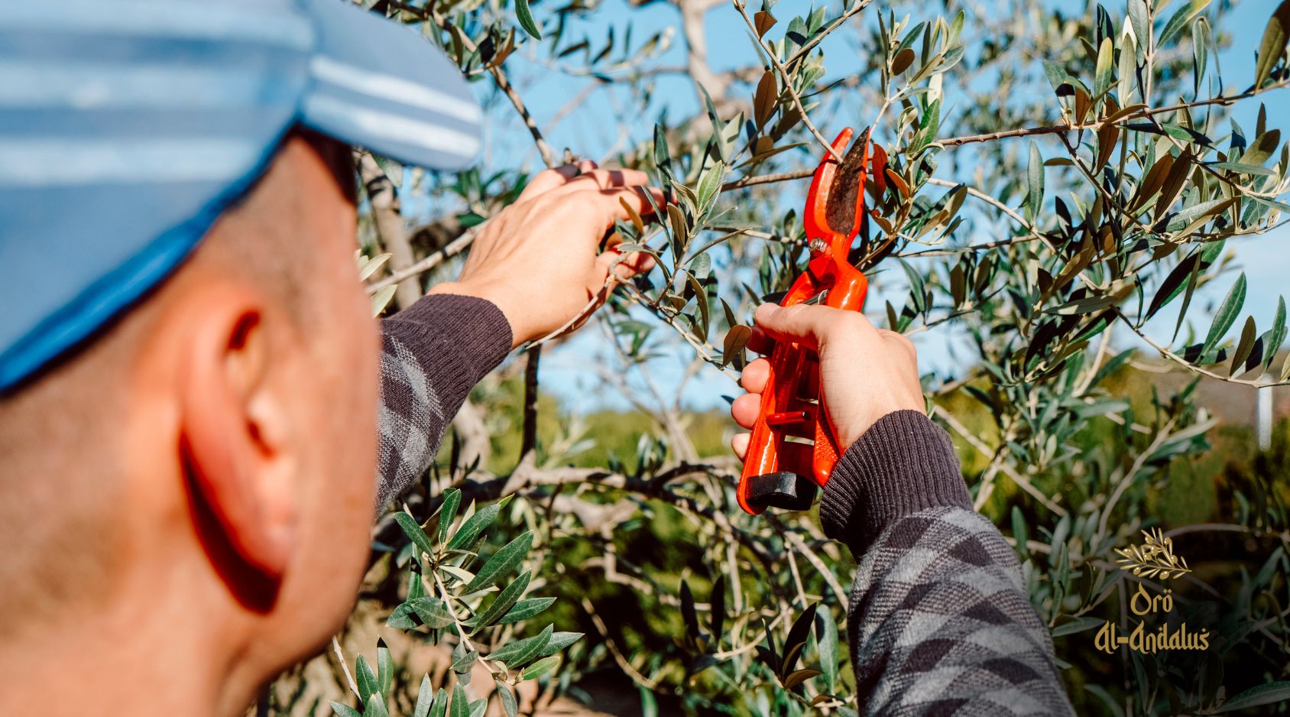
**Question:** Estimate the physical length of the red pruning shears from the picture. Report lengths in cm. Format: JSON
**Answer:** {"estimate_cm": 20.0}

**Question:** From the camera, how far is the red pruning shears? Report lengths in cm. Format: JSON
**Answer:** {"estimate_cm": 52.8}

